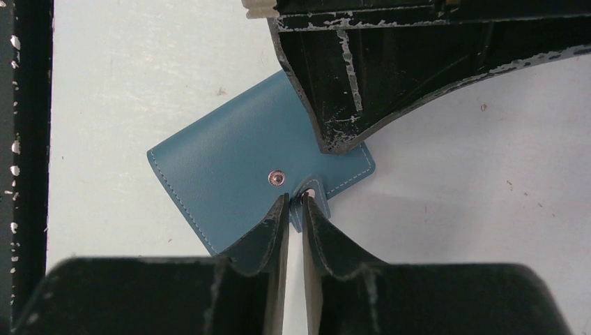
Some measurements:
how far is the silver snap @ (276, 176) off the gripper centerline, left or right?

left: 0.010 meters

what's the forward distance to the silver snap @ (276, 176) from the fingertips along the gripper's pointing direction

0.017 meters

